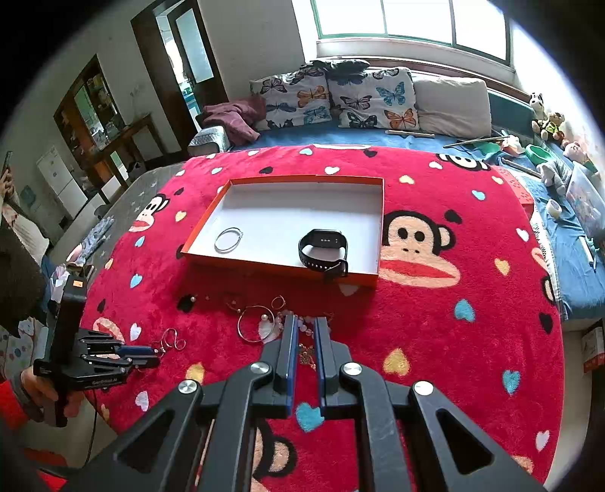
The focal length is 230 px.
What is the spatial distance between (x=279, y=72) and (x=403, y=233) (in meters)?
1.870

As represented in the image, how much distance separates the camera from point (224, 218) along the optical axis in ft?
1.322

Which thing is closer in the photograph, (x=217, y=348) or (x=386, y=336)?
(x=386, y=336)

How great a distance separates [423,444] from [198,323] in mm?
298

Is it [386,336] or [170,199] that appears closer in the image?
[386,336]

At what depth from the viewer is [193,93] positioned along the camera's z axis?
6.645 feet

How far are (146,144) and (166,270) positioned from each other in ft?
9.764

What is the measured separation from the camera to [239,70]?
56.16 inches

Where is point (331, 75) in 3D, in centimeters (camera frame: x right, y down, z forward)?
(19.2, -128.2, 121.3)

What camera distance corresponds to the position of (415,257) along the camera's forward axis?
28.7 cm

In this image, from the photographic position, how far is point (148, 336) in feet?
0.925

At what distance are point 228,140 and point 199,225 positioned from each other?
3.986 feet

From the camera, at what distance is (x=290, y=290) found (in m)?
0.292

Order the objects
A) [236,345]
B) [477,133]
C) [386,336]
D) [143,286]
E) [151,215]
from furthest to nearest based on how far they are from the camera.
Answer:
[477,133], [151,215], [143,286], [236,345], [386,336]

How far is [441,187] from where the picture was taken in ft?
1.191

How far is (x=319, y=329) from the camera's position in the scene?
106 millimetres

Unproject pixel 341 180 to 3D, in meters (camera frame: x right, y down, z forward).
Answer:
(0.064, -0.136, 0.372)

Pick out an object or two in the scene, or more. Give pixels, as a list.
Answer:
- gold chain [304,355]
